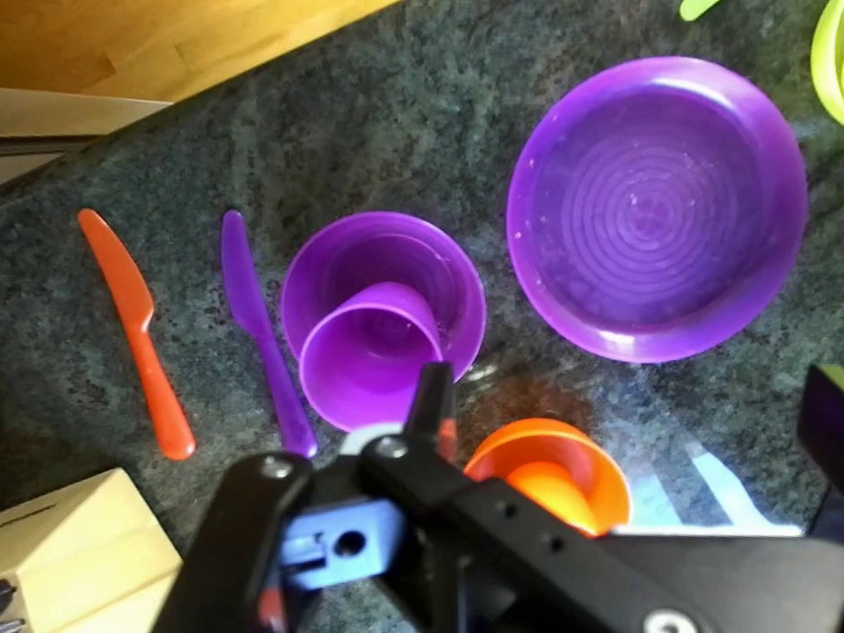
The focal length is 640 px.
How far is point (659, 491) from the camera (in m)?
0.477
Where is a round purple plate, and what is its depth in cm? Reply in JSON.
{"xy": [653, 210], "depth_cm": 41.2}
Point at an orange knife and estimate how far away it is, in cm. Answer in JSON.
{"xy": [136, 303], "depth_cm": 41.5}
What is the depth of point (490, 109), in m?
0.393
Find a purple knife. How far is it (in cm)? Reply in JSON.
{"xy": [248, 303], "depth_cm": 41.7}
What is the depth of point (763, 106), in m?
0.381
